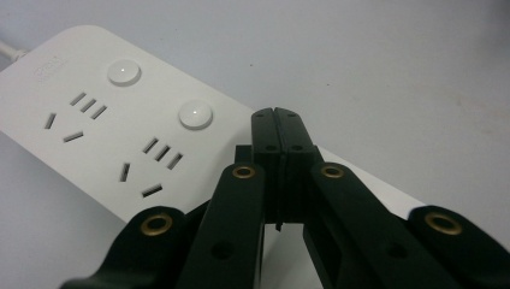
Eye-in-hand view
If the round button at (124, 72) were pushed sideways toward the image's nearest edge, would it go left or right? Answer in JSON.

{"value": "left"}

If a printer prints this photo starting from its top edge, which of the power strip or the round button at (124, 72) gets printed first? Answer in JSON.

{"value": "the round button"}

